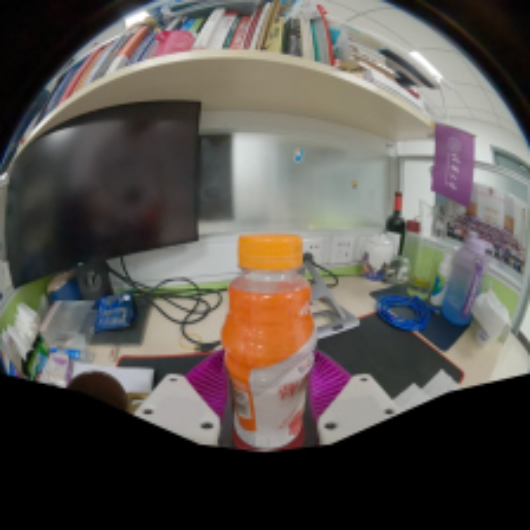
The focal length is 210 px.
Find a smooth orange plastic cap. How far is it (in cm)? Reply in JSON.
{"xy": [270, 249], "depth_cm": 9.0}
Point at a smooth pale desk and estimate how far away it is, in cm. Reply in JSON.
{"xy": [169, 337], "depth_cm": 35.5}
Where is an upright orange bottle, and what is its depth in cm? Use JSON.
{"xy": [268, 344], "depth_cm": 9.1}
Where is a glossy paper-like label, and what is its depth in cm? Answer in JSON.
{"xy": [268, 375], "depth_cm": 9.1}
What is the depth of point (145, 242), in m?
0.366
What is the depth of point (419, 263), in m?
0.488
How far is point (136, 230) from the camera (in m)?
0.346
